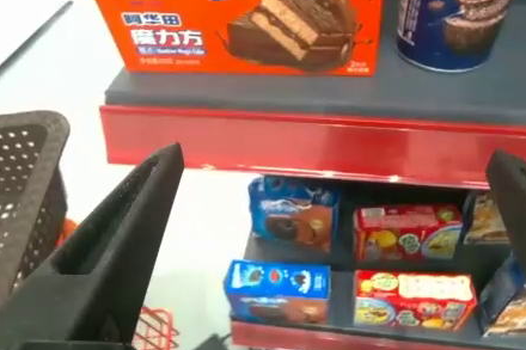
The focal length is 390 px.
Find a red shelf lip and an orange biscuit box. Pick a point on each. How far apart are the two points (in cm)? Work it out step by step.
Red shelf lip: at (401, 148), depth ≈ 23.6 cm
Orange biscuit box: at (239, 17), depth ≈ 23.3 cm
Offset in the image plane ≈ 12.4 cm
Depth offset = 23.6 - 23.3 = 0.3 cm
Total distance = sqrt(offset in the image plane^2 + depth offset^2) = sqrt(12.4^2 + 0.3^2) = 12.4 cm
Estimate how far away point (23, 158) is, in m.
0.353
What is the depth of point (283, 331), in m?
0.541
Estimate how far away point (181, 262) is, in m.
1.222
